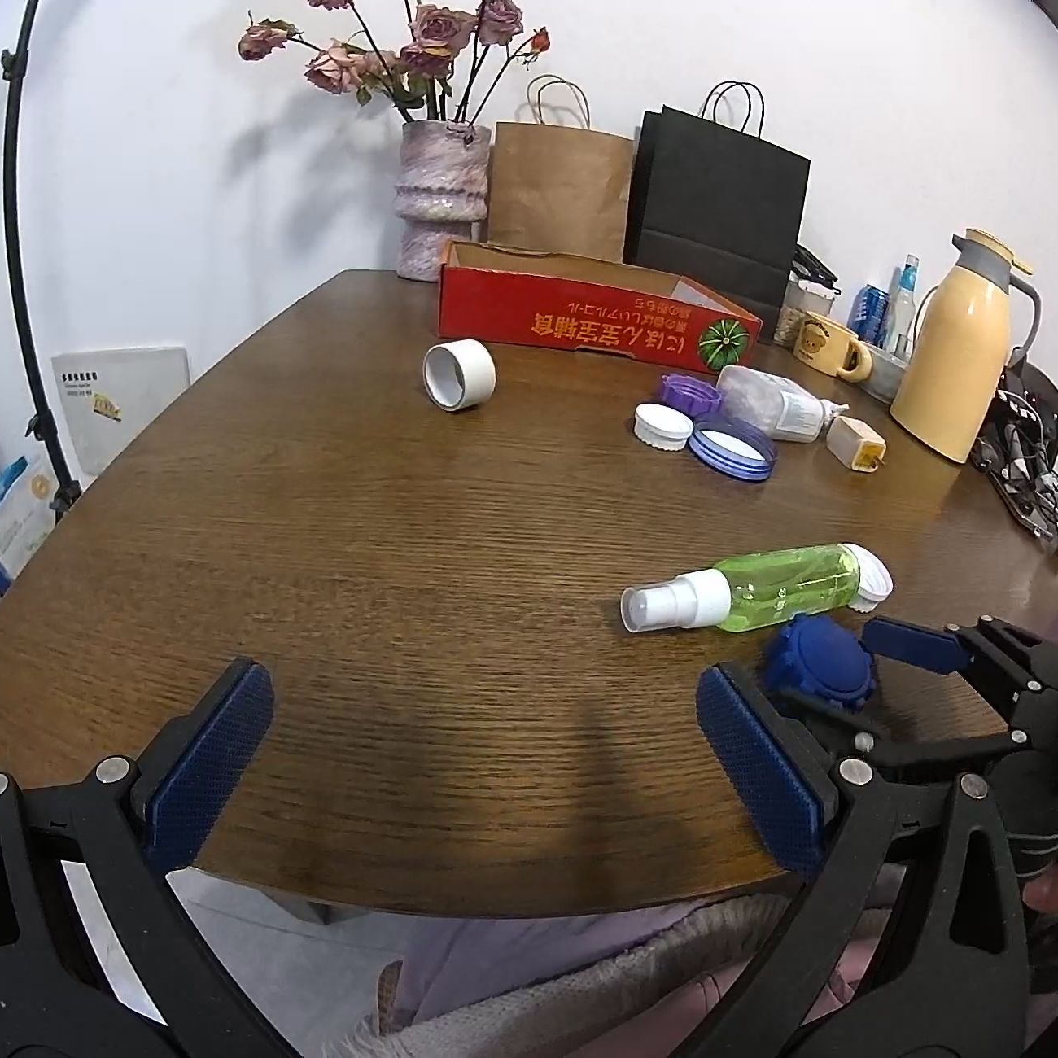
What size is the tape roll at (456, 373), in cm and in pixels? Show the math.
Actual size ~ 4.4 cm
Opposite edges: (452, 341), (466, 409)
Size in pixels = sqrt((466 - 452)**2 + (409 - 341)**2) = 69 px
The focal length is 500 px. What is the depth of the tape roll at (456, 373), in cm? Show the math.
Distance from the camera = focal length * actual size / size in pixels = 500 * 4.4 / 69 = 31.9 cm
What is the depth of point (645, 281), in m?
0.60
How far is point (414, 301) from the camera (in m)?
0.55
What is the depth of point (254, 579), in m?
0.19
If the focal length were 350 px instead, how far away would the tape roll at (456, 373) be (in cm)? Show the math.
Distance from the camera = focal length * actual size / size in pixels = 350 * 4.4 / 69 = 22.3 cm
